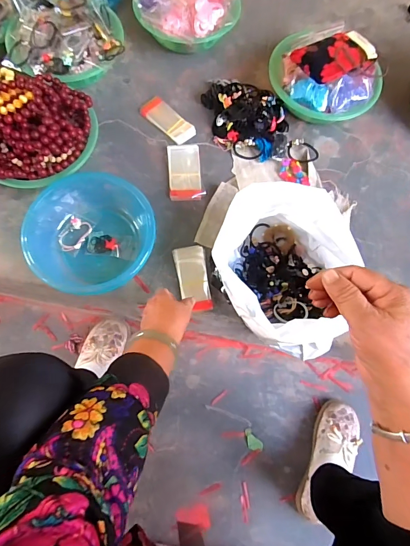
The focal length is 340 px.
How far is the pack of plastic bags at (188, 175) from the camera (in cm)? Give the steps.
Edge pixels: (184, 144), (187, 200)
Real span ≈ 11.6 cm
Apparent span = √((187 - 184)² + (200 - 144)²) = 56 px
Depth = focal length × real span / apparent span = 340 × 11.6 / 56 = 70.4 cm
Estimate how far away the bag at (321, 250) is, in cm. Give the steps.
Edge pixels: (296, 183), (297, 358)
Real span ≈ 29.9 cm
Apparent span = √((297 - 296)² + (358 - 183)²) = 175 px
Depth = focal length × real span / apparent span = 340 × 29.9 / 175 = 58.1 cm
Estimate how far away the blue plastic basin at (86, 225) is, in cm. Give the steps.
Edge pixels: (20, 233), (156, 233)
Real span ≈ 24.8 cm
Apparent span = 156 - 20 = 136 px
Depth = focal length × real span / apparent span = 340 × 24.8 / 136 = 62.0 cm
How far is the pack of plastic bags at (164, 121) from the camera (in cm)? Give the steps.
Edge pixels: (146, 102), (190, 139)
Real span ≈ 12.5 cm
Apparent span = √((190 - 146)² + (139 - 102)²) = 57 px
Depth = focal length × real span / apparent span = 340 × 12.5 / 57 = 74.6 cm
